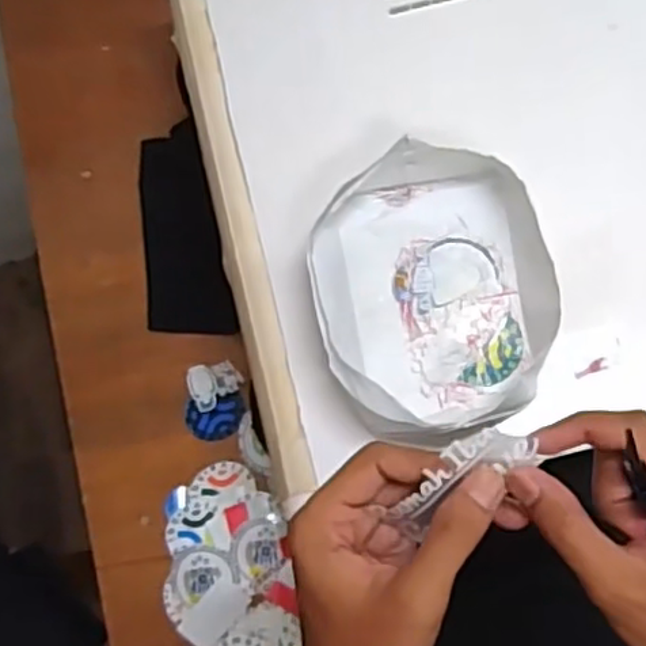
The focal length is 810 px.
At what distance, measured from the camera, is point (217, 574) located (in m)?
0.697

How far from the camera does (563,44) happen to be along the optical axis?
615 millimetres

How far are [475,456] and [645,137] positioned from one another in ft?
1.199

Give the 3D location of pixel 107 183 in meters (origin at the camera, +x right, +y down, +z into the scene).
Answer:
(-0.202, -0.129, 0.826)

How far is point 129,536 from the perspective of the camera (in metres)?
0.729

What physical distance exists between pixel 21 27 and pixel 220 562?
59.0cm

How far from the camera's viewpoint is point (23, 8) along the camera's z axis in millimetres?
916

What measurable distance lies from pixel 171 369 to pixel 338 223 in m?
0.257

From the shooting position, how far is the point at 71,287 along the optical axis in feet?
2.607

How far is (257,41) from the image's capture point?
0.654 meters

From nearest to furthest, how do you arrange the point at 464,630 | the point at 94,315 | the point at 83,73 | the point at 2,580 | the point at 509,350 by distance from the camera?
the point at 509,350
the point at 464,630
the point at 94,315
the point at 83,73
the point at 2,580

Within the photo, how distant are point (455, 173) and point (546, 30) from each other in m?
0.146

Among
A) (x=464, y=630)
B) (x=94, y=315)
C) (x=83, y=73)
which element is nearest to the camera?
(x=464, y=630)

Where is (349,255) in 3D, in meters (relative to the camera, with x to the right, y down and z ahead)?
(0.022, -0.047, 0.596)

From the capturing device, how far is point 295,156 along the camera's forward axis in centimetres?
62.0

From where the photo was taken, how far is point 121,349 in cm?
78.0

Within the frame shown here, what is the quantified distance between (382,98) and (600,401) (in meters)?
0.278

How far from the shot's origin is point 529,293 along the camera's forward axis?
56.6 cm

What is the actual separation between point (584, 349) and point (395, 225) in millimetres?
163

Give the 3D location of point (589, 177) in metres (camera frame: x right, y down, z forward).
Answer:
(0.196, -0.105, 0.583)

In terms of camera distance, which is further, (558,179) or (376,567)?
(558,179)

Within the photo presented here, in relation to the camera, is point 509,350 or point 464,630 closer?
point 509,350
